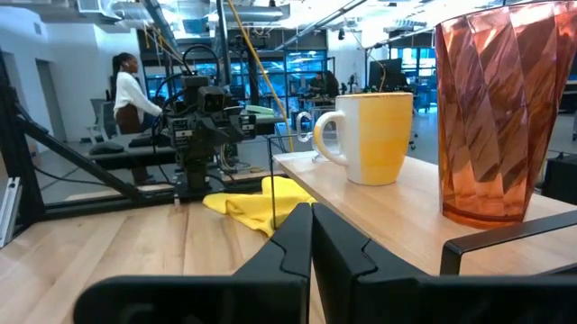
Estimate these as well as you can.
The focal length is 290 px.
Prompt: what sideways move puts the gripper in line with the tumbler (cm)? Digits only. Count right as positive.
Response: 13.5

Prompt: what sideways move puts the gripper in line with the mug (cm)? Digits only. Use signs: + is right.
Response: 8.7

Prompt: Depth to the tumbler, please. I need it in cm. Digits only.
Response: 20.1

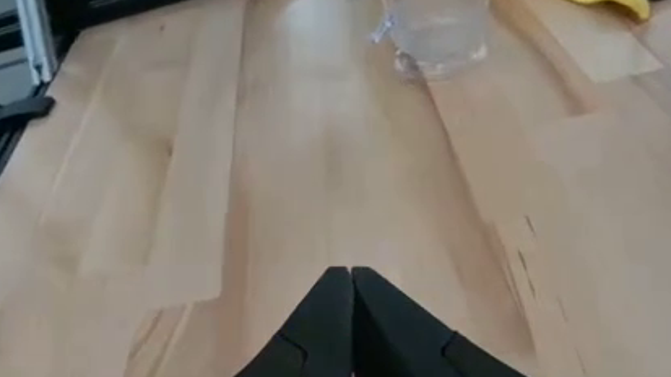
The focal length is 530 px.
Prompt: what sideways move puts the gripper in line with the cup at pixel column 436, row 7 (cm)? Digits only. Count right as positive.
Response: 7.3

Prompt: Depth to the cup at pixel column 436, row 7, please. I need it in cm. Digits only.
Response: 33.9

